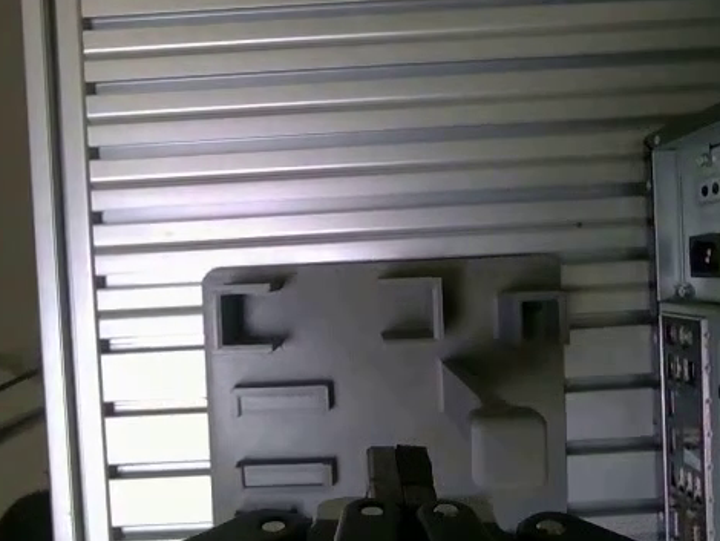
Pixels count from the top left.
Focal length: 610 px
Q: depth from camera for pixel [101, 386]
A: 371 millimeters.
Q: How much distance separates the camera from pixel [495, 222]?
A: 372 millimeters.
Q: camera to pixel [28, 457] distance pls
A: 1181 millimeters.
Q: Compute the depth of pixel [176, 521] in camera coordinates.
A: 371 millimeters.
Q: Estimate depth: pixel [510, 268].
A: 367 millimeters.
Q: Estimate how far pixel [495, 222] lies from pixel [359, 170] in the physical scene.
A: 89 millimeters.
